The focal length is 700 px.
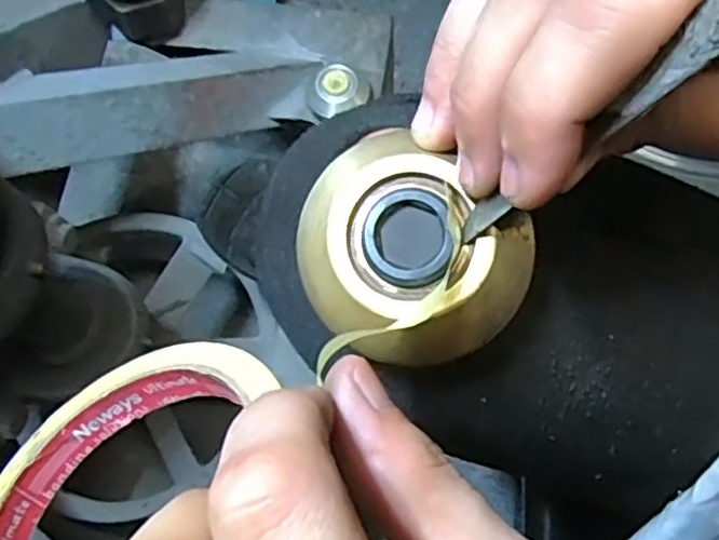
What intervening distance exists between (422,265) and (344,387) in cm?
4.3

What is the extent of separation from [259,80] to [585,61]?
0.573 meters

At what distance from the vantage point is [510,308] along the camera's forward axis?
0.184 meters

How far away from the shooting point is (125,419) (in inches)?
7.74

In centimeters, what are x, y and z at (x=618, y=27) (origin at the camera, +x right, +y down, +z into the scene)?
(4.6, -4.4, 12.5)

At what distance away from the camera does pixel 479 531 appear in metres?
0.138

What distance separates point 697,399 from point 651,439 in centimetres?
2.1

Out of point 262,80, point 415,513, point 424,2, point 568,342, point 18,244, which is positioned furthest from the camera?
point 424,2

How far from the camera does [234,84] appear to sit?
2.148 feet

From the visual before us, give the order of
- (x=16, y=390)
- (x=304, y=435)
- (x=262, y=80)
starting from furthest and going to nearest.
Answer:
(x=262, y=80) → (x=16, y=390) → (x=304, y=435)

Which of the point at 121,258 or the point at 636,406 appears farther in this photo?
the point at 121,258

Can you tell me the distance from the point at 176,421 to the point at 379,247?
590 millimetres

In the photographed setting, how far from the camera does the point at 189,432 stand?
0.714 metres

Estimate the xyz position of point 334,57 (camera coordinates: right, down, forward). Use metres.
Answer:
(-0.026, -0.216, 0.709)

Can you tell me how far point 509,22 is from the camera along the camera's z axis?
5.73 inches

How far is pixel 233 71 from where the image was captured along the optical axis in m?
0.660

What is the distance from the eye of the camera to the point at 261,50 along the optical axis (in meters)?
0.714

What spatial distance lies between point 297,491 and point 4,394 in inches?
21.03

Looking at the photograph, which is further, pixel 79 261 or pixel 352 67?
pixel 352 67

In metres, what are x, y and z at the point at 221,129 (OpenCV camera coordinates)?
(-0.132, -0.135, 0.667)

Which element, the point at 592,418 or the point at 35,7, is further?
the point at 35,7

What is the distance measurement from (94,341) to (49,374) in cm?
4.3

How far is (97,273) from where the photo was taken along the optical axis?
0.608m
